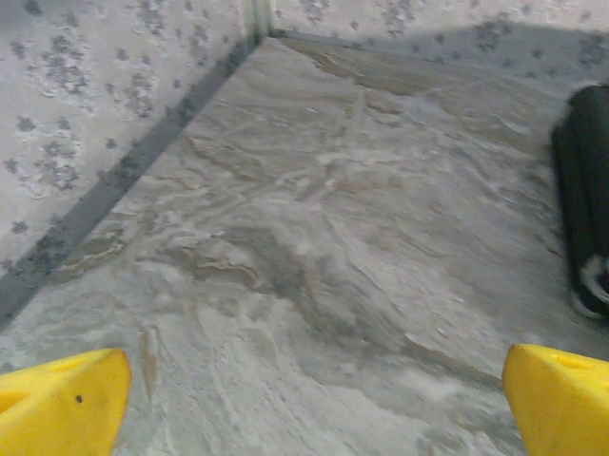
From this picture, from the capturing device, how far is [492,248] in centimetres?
29.9

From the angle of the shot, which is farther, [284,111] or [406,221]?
[284,111]

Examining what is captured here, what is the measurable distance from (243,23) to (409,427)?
542mm

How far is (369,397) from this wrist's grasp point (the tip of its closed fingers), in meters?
0.163

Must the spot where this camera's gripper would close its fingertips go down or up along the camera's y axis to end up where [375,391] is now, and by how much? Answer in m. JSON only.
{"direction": "down", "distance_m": 0.069}

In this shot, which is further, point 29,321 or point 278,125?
point 278,125

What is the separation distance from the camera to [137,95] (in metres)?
0.394

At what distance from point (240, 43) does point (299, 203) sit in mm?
337

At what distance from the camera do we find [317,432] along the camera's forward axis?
0.224 m

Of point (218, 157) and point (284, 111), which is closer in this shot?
point (218, 157)

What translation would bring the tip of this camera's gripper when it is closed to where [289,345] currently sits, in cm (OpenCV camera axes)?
(-1.5, 4.6, 16.5)

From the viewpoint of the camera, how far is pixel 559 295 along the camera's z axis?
271 millimetres

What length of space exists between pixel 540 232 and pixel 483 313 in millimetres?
97

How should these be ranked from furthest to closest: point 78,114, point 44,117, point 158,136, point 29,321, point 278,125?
1. point 158,136
2. point 278,125
3. point 78,114
4. point 44,117
5. point 29,321

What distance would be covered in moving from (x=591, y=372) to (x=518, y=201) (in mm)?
291

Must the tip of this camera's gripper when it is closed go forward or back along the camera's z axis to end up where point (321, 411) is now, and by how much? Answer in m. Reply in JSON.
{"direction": "forward", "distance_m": 0.138}

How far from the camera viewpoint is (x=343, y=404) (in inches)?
9.18

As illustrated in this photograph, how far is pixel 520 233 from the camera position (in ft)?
1.005

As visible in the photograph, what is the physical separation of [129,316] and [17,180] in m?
0.153

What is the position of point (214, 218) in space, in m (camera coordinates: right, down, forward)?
(-0.083, -0.009, 0.329)

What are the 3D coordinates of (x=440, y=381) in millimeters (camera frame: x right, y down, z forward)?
(84, 99, 239)

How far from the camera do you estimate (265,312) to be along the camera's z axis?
0.273 metres

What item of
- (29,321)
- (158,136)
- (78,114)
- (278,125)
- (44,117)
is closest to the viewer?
(29,321)

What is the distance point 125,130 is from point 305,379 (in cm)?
31.7

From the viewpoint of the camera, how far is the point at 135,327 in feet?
0.883

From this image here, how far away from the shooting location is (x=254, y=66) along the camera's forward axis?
47.9 cm

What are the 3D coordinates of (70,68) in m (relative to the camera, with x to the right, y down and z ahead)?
(-0.205, -0.138, 0.318)
